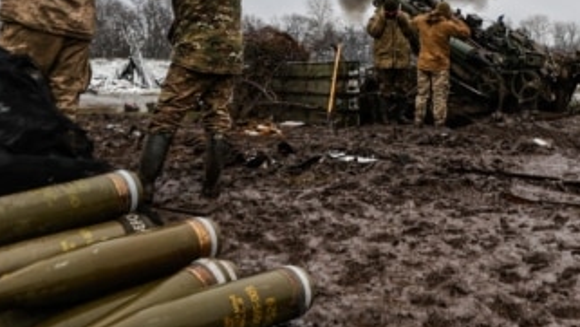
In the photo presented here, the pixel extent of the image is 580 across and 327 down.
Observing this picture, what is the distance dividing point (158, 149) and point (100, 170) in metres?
1.27

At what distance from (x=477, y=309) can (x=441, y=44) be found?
642cm

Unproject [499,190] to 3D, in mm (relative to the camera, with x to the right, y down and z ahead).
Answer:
(1673, 210, 4448)

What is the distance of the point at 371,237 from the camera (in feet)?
10.9

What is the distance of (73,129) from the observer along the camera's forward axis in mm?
2656

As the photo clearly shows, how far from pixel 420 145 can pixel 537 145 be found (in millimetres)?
1462

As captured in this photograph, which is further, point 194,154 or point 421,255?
point 194,154

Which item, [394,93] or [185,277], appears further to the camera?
[394,93]

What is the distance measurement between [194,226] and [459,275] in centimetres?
134

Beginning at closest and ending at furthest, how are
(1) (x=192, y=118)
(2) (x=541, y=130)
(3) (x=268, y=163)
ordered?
(3) (x=268, y=163) → (2) (x=541, y=130) → (1) (x=192, y=118)

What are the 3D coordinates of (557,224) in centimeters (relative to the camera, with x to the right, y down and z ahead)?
(168, 38, 350)

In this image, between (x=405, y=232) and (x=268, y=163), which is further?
(x=268, y=163)

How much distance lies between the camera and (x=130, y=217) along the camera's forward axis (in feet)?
7.56

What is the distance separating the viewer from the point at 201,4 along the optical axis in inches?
151

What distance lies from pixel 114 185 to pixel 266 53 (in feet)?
24.4

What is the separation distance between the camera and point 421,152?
19.9 feet

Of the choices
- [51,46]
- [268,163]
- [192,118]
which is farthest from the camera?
[192,118]

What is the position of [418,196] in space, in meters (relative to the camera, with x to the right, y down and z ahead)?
(0.98, 0.24, 4.27)

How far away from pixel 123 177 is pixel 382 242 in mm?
1545

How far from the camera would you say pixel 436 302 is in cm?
242

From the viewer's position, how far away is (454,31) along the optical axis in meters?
8.04

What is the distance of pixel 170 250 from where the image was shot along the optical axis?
2054 millimetres

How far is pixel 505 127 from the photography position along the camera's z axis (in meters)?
8.48
